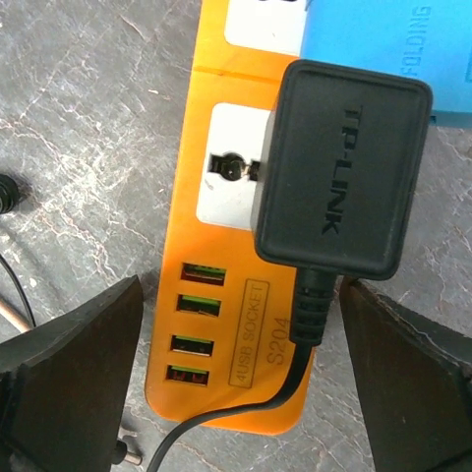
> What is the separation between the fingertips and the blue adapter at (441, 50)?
93 mm.
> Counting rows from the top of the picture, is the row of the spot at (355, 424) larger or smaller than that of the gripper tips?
Larger.
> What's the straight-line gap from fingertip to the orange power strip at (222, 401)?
40 mm.
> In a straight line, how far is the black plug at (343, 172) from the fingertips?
85 mm.
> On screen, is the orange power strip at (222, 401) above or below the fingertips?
Below.
